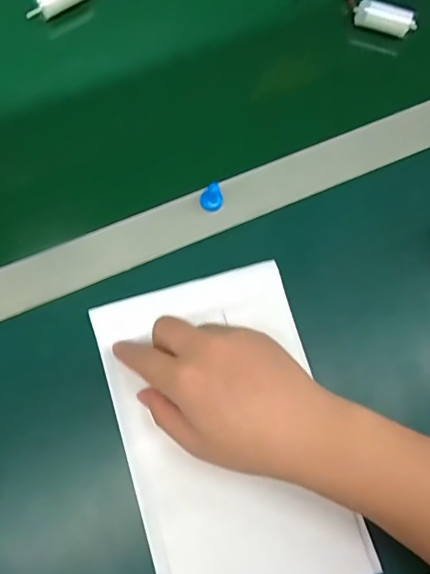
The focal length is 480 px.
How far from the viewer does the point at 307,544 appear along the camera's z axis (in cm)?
33.1

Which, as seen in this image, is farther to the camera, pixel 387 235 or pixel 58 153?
pixel 58 153

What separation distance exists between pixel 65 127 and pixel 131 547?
1.593 ft

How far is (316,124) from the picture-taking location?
612 mm

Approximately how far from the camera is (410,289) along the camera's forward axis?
41.2 cm

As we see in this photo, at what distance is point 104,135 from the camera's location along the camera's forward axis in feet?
2.020

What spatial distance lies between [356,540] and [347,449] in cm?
10.8

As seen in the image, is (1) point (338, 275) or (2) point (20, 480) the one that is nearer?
(2) point (20, 480)

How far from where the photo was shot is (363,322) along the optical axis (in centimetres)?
39.6

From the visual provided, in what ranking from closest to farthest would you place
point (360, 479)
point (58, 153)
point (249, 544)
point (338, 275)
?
point (360, 479) → point (249, 544) → point (338, 275) → point (58, 153)

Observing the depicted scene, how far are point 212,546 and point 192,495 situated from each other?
0.037 metres

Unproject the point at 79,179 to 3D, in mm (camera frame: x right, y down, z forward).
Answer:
(-174, -135, 621)

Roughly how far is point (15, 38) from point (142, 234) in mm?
309

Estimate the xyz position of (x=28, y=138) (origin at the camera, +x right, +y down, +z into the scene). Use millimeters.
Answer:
(-226, -177, 587)

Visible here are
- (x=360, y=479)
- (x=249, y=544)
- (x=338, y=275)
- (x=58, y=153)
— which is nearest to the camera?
(x=360, y=479)

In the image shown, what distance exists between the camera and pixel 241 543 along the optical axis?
32.7 cm

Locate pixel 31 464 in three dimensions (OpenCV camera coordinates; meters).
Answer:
(-0.137, 0.133, 0.343)

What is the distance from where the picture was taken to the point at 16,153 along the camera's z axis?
0.584 m

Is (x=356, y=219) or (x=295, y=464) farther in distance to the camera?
(x=356, y=219)

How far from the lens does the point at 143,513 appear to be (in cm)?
32.7

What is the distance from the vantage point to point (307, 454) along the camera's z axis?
0.904ft

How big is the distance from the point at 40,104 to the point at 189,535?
50.3 centimetres

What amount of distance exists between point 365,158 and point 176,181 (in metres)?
0.293
